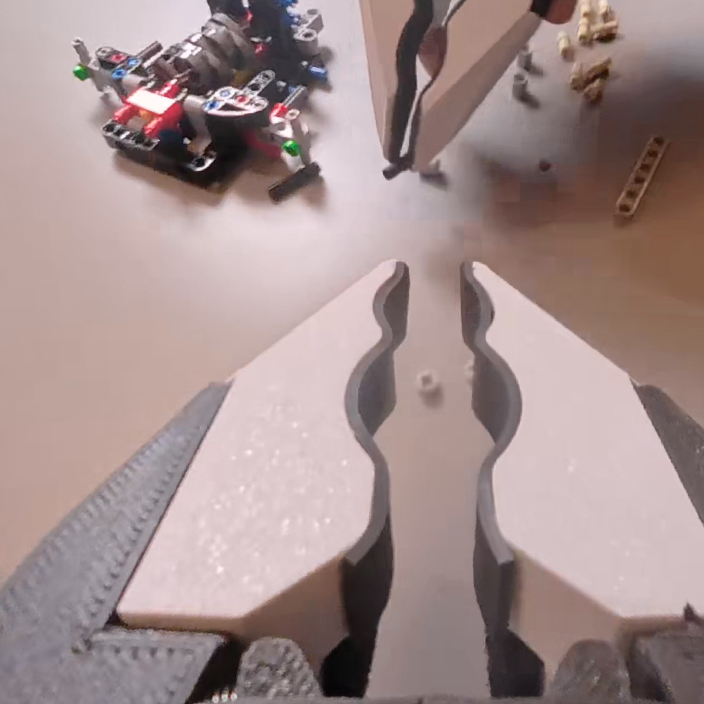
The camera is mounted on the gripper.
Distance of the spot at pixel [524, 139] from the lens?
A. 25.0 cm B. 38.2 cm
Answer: A
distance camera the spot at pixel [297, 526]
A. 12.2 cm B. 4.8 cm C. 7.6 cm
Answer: C
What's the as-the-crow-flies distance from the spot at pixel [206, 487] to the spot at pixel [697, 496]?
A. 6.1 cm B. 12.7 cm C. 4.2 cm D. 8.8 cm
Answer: A
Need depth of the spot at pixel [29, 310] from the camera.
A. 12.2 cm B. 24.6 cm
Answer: B
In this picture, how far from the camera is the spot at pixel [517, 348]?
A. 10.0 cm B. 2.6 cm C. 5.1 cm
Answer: A
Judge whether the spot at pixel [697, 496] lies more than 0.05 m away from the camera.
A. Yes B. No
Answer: A
